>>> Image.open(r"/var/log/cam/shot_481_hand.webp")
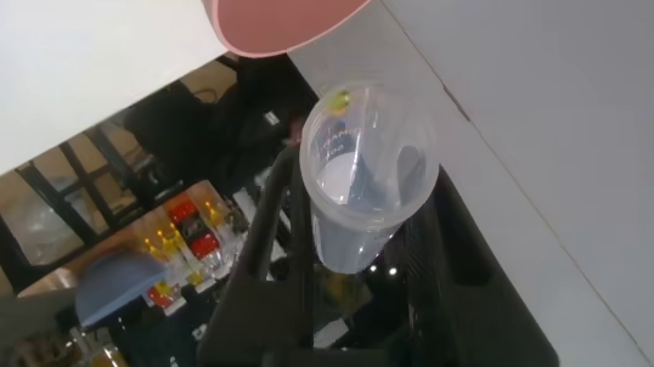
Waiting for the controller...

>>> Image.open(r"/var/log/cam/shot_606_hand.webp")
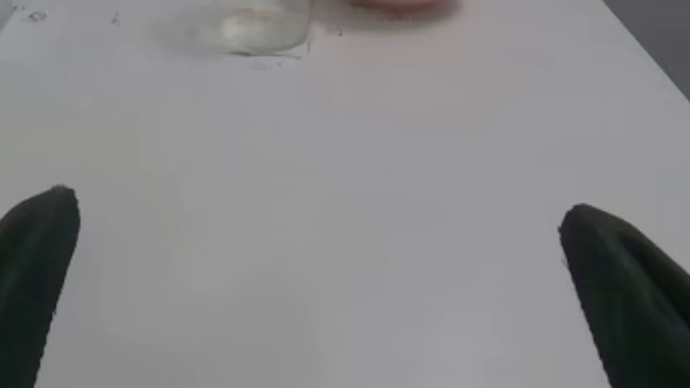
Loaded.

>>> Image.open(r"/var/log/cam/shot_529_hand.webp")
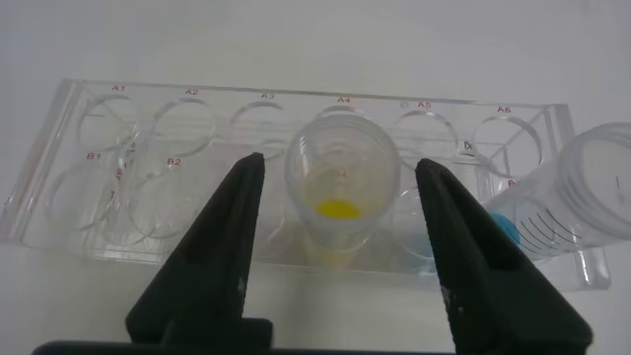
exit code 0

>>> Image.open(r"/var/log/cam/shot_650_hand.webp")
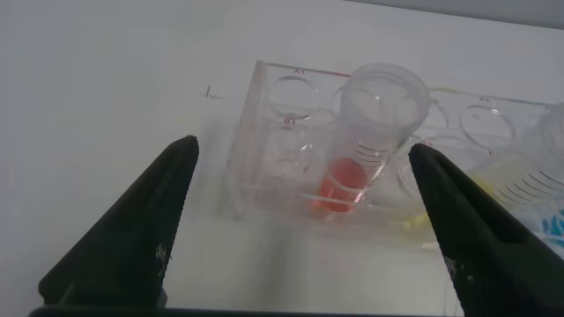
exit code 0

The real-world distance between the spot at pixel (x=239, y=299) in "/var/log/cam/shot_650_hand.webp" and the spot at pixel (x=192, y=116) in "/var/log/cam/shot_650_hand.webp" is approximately 15 centimeters.
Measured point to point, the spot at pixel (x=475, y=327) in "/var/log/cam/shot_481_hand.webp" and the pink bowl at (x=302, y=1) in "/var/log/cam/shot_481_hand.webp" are 25 centimeters apart.
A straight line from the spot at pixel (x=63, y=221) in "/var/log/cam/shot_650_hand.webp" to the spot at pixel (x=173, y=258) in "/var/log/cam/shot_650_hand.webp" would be 8 centimeters long.
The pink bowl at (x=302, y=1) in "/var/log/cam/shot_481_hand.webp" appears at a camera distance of 26 centimeters.
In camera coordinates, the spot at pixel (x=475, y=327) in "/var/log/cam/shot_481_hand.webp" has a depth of 7 centimeters.
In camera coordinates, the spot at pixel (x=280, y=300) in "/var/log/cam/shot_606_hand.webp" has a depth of 29 centimeters.
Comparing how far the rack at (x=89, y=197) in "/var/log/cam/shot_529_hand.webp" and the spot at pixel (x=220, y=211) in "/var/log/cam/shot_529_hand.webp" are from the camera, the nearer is the spot at pixel (x=220, y=211) in "/var/log/cam/shot_529_hand.webp".
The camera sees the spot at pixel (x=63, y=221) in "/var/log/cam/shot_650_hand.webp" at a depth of 20 centimeters.
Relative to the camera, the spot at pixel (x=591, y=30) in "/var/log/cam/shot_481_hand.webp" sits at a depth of 25 centimeters.
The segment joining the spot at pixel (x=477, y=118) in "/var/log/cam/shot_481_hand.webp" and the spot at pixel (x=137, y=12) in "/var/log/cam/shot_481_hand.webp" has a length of 32 centimeters.
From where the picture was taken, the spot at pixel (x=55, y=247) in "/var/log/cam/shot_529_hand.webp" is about 20 centimeters away.
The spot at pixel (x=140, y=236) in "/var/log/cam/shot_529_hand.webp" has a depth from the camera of 20 centimeters.
